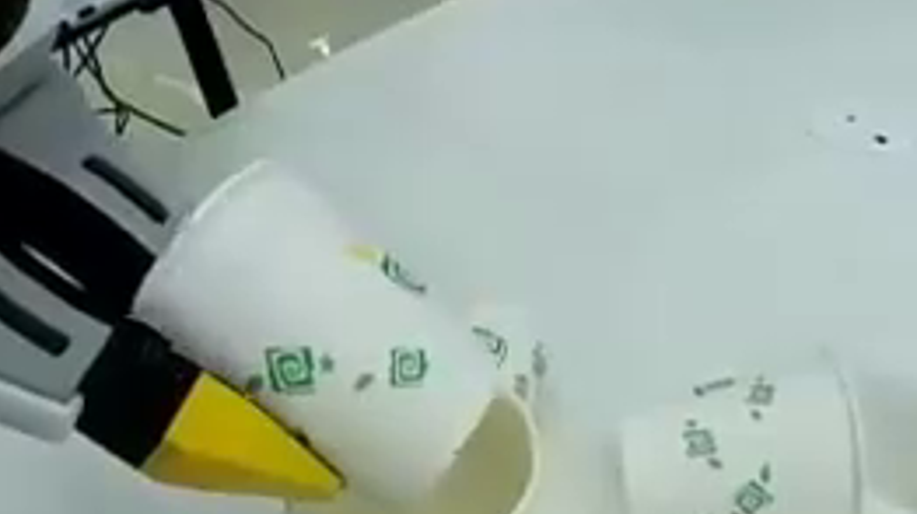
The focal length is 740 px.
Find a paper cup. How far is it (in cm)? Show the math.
Location: (309, 319)
Edge pixels: (187, 224), (461, 442)
Size in the image = √((461 - 187)² + (442 - 224)²) = 350 px
Actual size ≈ 8.3 cm
Depth = focal length · actual size / size in the image = 740 · 8.3 / 350 = 17.5 cm
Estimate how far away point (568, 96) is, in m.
0.554
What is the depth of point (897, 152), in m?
0.416
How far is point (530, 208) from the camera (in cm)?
44.8
